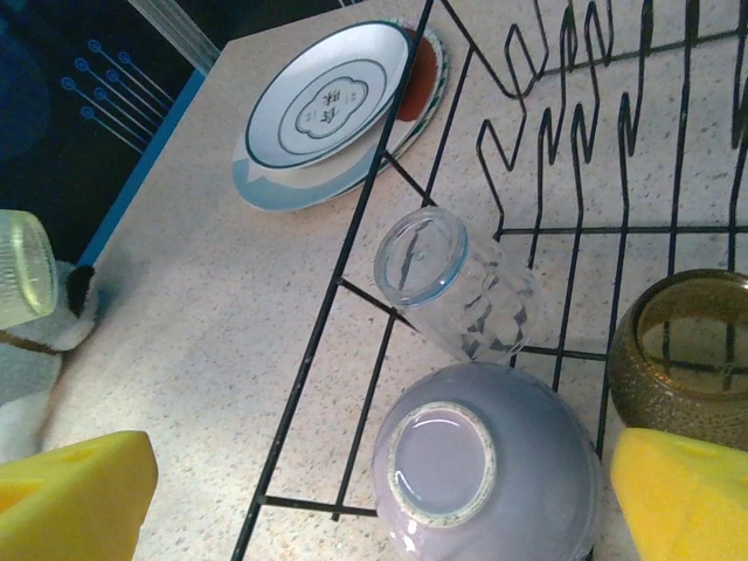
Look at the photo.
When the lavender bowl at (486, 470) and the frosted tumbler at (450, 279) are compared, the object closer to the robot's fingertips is the lavender bowl.
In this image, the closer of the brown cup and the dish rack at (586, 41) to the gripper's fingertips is the brown cup.
